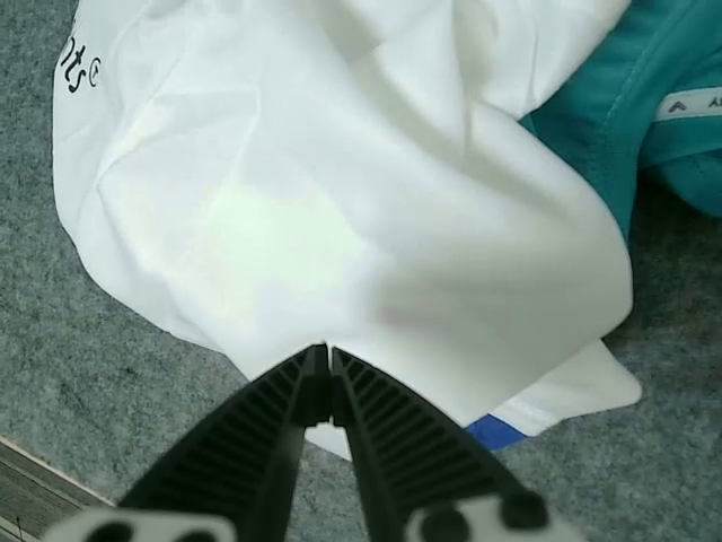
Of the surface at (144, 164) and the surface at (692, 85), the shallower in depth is the surface at (144, 164).
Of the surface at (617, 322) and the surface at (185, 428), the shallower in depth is the surface at (617, 322).
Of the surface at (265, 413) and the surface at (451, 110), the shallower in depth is the surface at (265, 413).
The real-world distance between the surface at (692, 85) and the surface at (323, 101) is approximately 14.7 cm.
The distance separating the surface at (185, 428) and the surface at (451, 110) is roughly 22.9 cm.
